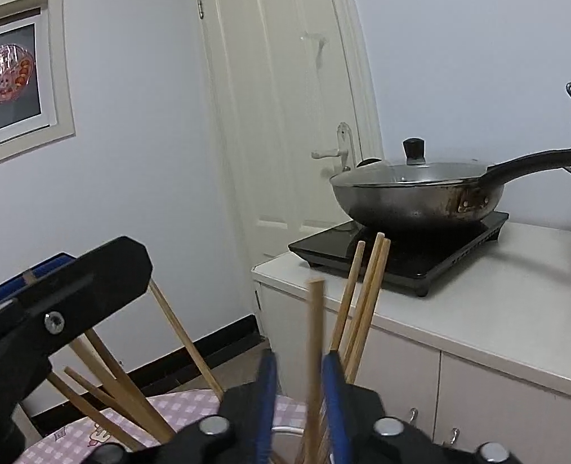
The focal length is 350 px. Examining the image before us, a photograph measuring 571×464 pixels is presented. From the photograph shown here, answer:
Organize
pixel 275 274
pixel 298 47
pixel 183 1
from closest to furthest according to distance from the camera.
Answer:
pixel 275 274, pixel 298 47, pixel 183 1

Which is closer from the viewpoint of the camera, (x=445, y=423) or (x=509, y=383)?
(x=509, y=383)

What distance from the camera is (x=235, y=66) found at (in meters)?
1.368

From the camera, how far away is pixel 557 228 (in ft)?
1.870

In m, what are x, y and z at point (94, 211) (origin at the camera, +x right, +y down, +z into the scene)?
(-0.854, -0.111, 1.396)

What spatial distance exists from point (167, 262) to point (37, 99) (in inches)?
41.44

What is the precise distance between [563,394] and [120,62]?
182.0 cm

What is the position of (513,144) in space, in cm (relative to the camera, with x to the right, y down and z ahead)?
(48.3, -20.3, 61.8)

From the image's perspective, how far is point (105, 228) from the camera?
1.432 m

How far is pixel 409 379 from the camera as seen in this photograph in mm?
393

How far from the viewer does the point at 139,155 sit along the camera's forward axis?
1489 mm

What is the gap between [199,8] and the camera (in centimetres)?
146.5

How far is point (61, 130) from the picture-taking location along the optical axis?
50.03 inches

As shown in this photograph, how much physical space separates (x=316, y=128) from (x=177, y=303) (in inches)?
42.70

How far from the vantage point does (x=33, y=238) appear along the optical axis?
1240 millimetres

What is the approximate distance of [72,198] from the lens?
52.52 inches

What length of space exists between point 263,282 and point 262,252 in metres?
1.013

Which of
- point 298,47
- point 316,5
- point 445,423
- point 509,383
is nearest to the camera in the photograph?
point 509,383

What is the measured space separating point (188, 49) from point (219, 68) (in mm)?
258

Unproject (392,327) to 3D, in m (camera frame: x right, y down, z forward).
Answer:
(0.129, 0.114, 0.395)

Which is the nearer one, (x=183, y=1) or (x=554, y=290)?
(x=554, y=290)

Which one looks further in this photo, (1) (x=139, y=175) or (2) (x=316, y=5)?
(1) (x=139, y=175)

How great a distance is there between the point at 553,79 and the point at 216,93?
1.410 meters
